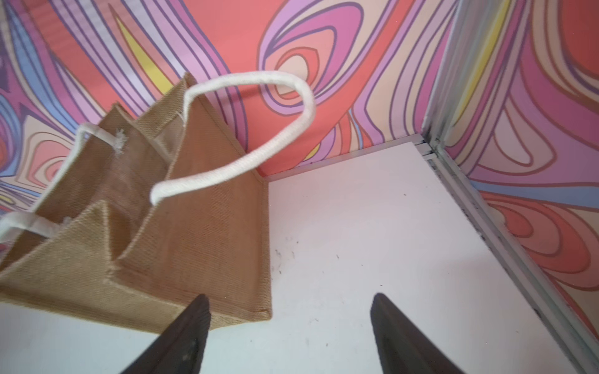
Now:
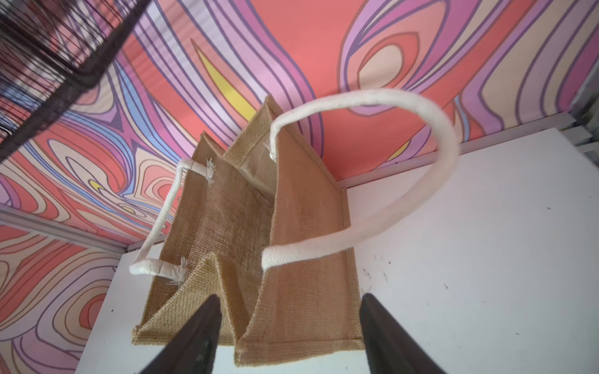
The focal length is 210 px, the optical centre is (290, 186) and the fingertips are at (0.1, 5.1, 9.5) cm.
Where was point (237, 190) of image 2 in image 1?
[152, 169]
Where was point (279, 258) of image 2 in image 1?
[167, 188]
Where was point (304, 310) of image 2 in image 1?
[203, 267]
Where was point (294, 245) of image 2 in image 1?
[183, 178]
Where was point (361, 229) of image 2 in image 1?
[244, 160]
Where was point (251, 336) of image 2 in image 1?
[129, 263]
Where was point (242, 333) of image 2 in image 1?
[118, 255]
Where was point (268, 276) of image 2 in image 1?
[157, 210]
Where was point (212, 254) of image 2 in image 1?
[102, 202]
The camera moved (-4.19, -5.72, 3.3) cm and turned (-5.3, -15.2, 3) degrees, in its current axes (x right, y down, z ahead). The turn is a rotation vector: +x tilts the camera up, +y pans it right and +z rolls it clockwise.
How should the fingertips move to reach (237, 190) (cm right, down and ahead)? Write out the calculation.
Same point in image 1: (152, 169)
Lens distortion: small
Corrected for the turn = (152, 169) rotated by (5.3, 15.2, -3) degrees = (219, 158)
Disparity in y = 158 - 190 = -32 px
Pixels from centre = 158 - 186 = -28 px
Depth = (focal length × move down - pixels from centre × move ahead) / disparity = (210 × (-5.72) - (-28) × 3.3) / (-32) = (-1201.2 - (-92.4)) / (-32) = -1108.8 / (-32) = 34.6 cm
Right of the camera ≈ -8.8 cm
Down from the camera ≈ 0.5 cm
Offset = (right, down, depth) - fingertips = (-8.8, 0.5, 34.6) - (0.1, 5.1, 9.5) = (-8.9, -4.6, 25.1) cm
Between the fingers? no
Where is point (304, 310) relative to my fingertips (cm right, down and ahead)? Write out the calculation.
Same point in image 1: (203, 267)
Lens distortion: small
Corrected for the turn = (203, 267) rotated by (5.3, 15.2, -3) degrees = (268, 243)
Disparity in y = 243 - 310 = -67 px
Pixels from centre = 243 - 186 = 57 px
Depth = (focal length × move down - pixels from centre × move ahead) / disparity = (210 × (-5.72) - 57 × 3.3) / (-67) = (-1201.2 - 188.1) / (-67) = -1389.3 / (-67) = 20.7 cm
Right of the camera ≈ 1.4 cm
Down from the camera ≈ 11.4 cm
Offset = (right, down, depth) - fingertips = (1.4, 11.4, 20.7) - (0.1, 5.1, 9.5) = (1.3, 6.3, 11.2) cm
Between the fingers? no
